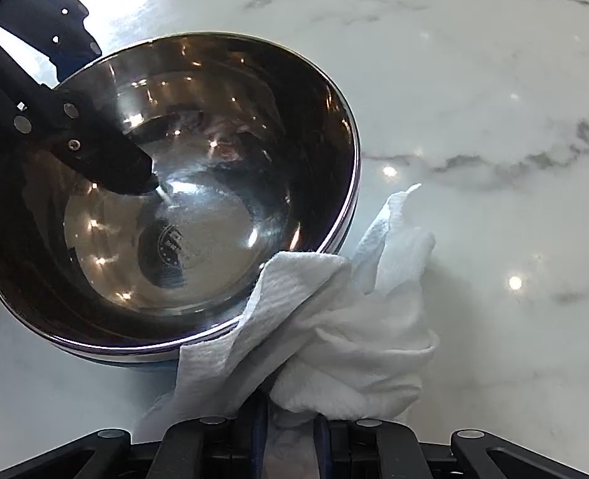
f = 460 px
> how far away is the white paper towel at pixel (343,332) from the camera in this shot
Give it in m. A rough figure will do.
Its depth is about 0.11 m.
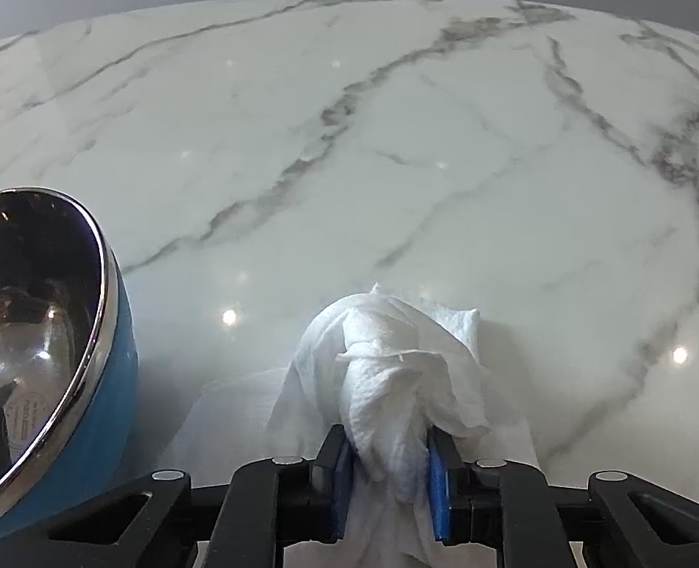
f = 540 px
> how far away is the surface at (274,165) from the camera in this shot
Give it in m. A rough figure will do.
Its depth is about 0.29 m.
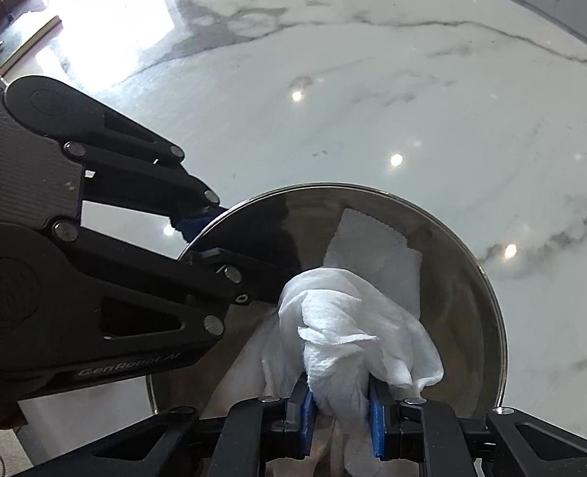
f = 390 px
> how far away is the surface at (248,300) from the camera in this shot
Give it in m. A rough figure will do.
Its depth is about 0.14 m.
